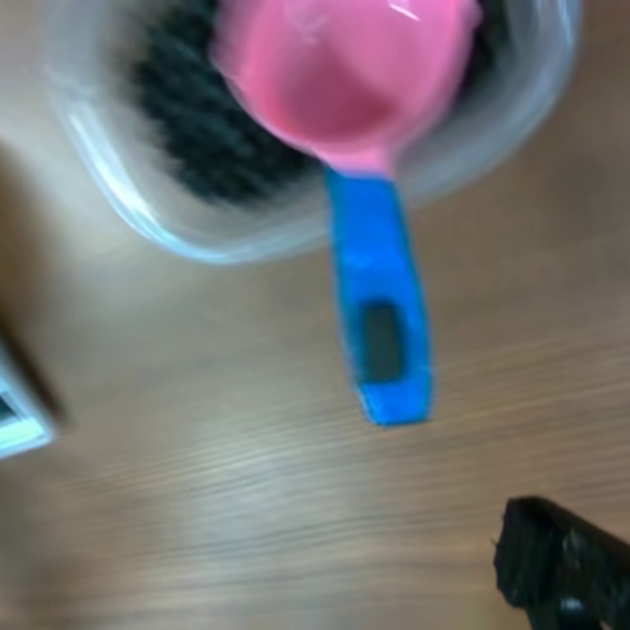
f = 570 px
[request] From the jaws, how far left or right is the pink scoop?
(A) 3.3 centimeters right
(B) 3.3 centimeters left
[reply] (A) 3.3 centimeters right
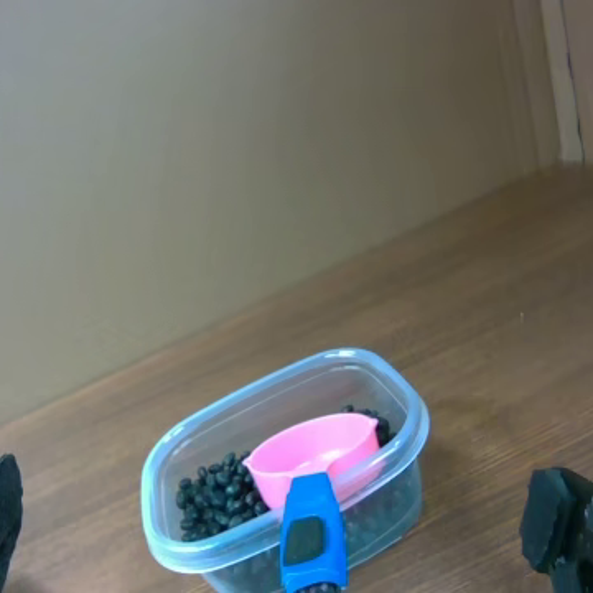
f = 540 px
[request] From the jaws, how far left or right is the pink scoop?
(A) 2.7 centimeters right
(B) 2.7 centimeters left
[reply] (A) 2.7 centimeters right
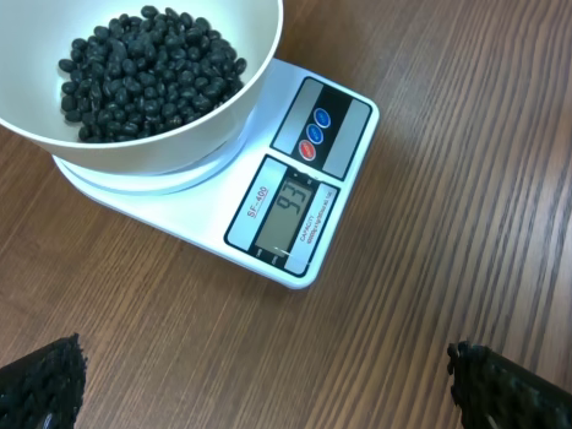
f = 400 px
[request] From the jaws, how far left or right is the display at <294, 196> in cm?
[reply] 1.1 centimeters right
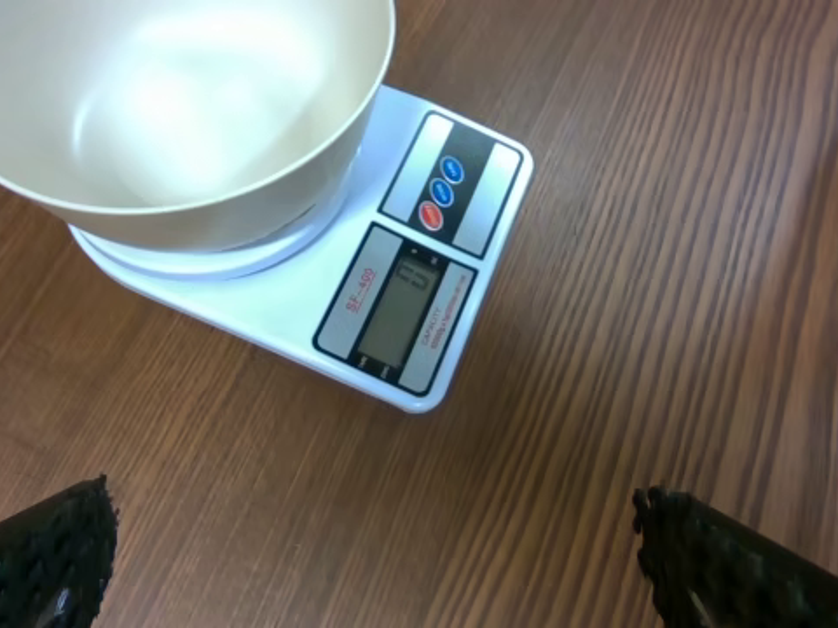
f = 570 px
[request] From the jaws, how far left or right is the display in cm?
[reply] 1.1 centimeters right
